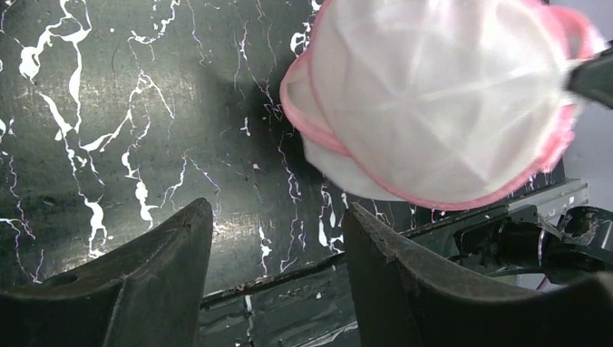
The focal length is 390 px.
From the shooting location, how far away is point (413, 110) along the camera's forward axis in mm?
228

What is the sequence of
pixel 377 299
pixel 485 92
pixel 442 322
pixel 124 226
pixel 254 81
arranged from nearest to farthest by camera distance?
pixel 442 322, pixel 377 299, pixel 485 92, pixel 124 226, pixel 254 81

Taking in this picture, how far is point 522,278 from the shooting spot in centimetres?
59.5

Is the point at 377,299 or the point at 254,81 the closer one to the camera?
the point at 377,299

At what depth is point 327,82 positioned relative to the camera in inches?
9.43

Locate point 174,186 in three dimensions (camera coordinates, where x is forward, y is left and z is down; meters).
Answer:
(0.294, 0.101, 0.010)

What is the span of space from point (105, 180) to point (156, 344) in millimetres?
212

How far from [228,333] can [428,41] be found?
26.6 centimetres

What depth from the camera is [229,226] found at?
0.32 metres

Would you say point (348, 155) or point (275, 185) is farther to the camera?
point (275, 185)

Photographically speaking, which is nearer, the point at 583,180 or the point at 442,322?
the point at 442,322

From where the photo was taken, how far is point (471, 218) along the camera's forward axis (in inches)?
20.82

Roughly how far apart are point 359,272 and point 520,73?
155 mm

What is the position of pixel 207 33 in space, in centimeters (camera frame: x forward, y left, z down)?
(30.9, 8.0, -11.3)

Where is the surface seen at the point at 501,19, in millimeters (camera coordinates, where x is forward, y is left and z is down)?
(204, -100, -79)

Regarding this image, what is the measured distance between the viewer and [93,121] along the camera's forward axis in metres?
0.26

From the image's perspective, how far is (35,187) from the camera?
240 millimetres

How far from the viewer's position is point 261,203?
34.0 centimetres

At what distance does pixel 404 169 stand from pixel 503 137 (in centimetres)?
5.8

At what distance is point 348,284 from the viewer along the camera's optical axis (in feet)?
1.32

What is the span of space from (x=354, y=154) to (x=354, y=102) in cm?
3.7

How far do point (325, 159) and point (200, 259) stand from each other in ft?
0.57

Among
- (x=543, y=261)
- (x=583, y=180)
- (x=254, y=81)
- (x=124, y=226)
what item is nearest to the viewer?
(x=124, y=226)
